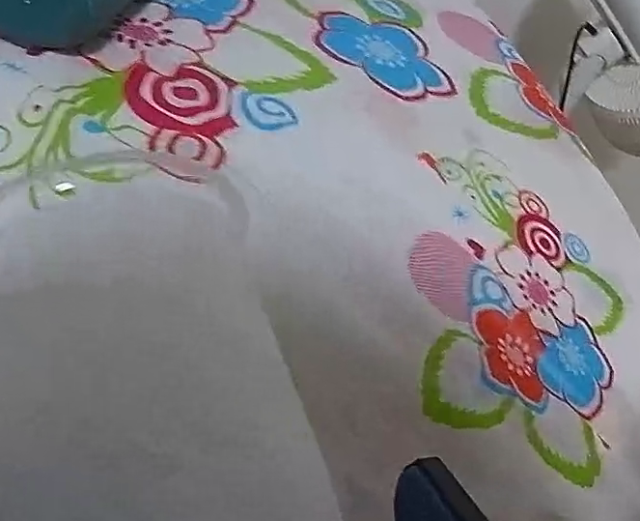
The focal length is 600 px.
Q1. Ranking pixel <431, 63> and pixel <548, 447> by distance from the camera, which comes out farther?
A1. Pixel <431, 63>.

Q2. please estimate depth for pixel <419, 512>
[centimeters]
A2. ~10.4 cm.

Q3. Quick one: depth of pixel <626, 333>? [centimeters]
A3. ~23.5 cm.

Q4. Has pixel <146, 124> got more than 30 cm of space between it and the camera? True or false?
A4. False.

